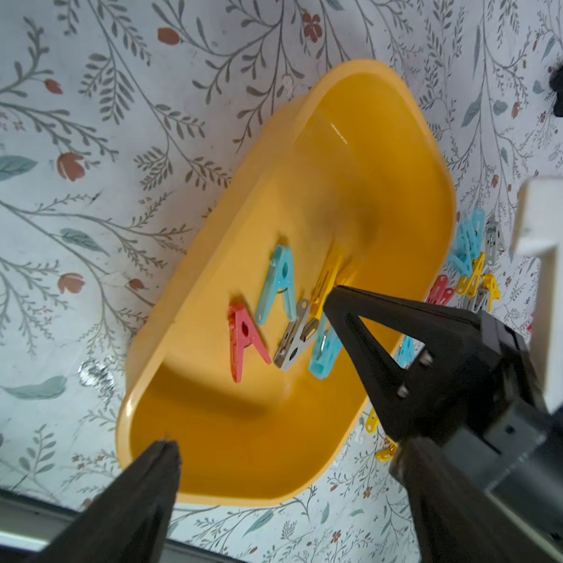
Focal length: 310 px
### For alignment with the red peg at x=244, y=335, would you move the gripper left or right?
left

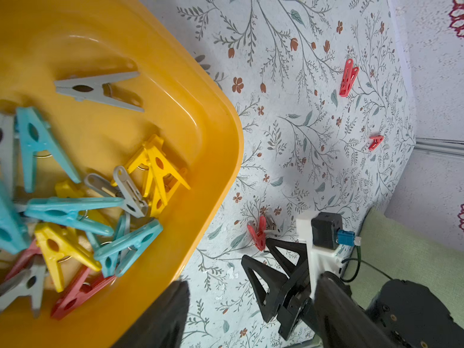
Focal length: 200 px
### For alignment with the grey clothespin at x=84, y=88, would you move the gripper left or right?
left

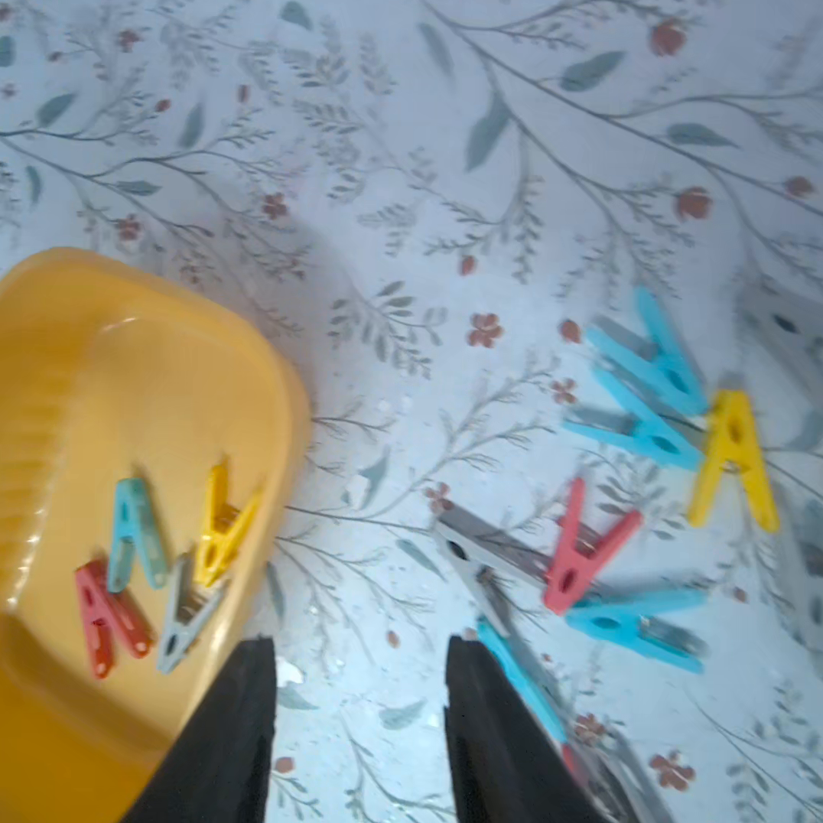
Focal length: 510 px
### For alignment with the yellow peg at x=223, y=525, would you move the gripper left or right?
left

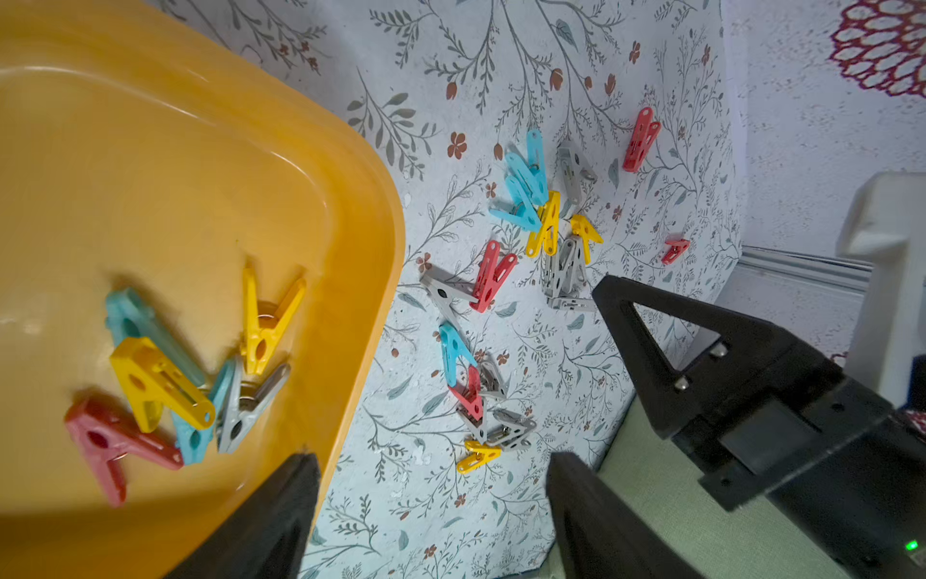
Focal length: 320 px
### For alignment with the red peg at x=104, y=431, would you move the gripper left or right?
left

